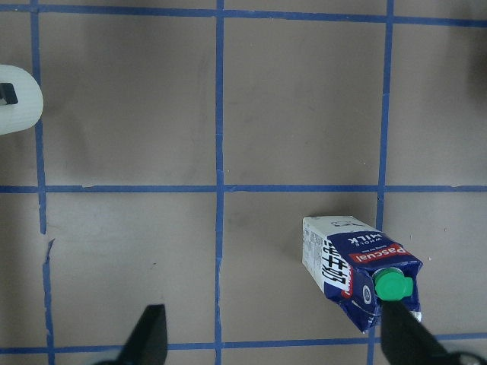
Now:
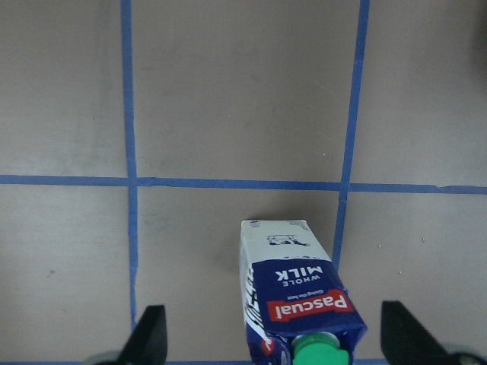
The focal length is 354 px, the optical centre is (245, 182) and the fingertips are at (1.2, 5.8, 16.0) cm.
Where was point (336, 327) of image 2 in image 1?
[401, 263]
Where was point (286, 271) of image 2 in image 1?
[355, 238]
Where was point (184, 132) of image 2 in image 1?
[259, 149]
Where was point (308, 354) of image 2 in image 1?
[385, 280]
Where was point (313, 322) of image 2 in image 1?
[385, 262]
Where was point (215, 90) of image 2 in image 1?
[282, 118]
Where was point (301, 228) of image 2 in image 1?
[353, 218]
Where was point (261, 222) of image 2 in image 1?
[320, 217]
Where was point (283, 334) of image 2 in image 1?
[366, 268]
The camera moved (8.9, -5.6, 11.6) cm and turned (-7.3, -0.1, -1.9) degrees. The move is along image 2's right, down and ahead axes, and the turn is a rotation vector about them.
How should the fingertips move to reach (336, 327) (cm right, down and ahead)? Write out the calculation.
In image 1: (401, 263)
Lens distortion: small
With the camera's turn undone = (401, 263) rotated by (7.3, 0.1, 1.9) degrees = (396, 222)
Disparity in y = 222 - 327 = -105 px
Pixels from centre = 222 - 182 = 40 px
Depth = (focal length * move down - pixels from centre * move ahead) / disparity = (354 * (-5.6) - 40 * 11.6) / (-105) = (-1982.4 - 464) / (-105) = -2446.4 / (-105) = 23.3 cm
Right of the camera = (x - centre x) * depth / focal length = (336 - 245) * 23.3 / 354 = 6.0 cm
Down from the camera = (y - centre y) * depth / focal length = (327 - 182) * 23.3 / 354 = 9.5 cm
From the fingertips = (right, down, depth) - fingertips = (6.0, 9.5, 23.3) - (1.2, 5.8, 16.0) = (4.8, 3.7, 7.3) cm
Would the fingertips close on that exact spot? no
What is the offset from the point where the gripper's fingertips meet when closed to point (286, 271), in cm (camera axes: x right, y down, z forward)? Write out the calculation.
In image 1: (355, 238)
Lens distortion: small
With the camera's turn undone = (355, 238) rotated by (7.3, 0.1, 1.9) degrees = (353, 196)
Disparity in y = 196 - 271 = -75 px
Pixels from centre = 196 - 182 = 14 px
Depth = (focal length * move down - pixels from centre * move ahead) / disparity = (354 * (-5.6) - 14 * 11.6) / (-75) = (-1982.4 - 162.4) / (-75) = -2144.8 / (-75) = 28.6 cm
Right of the camera = (x - centre x) * depth / focal length = (286 - 245) * 28.6 / 354 = 3.3 cm
Down from the camera = (y - centre y) * depth / focal length = (271 - 182) * 28.6 / 354 = 7.2 cm
From the fingertips = (right, down, depth) - fingertips = (3.3, 7.2, 28.6) - (1.2, 5.8, 16.0) = (2.1, 1.4, 12.6) cm
Would the fingertips close on that exact spot? no
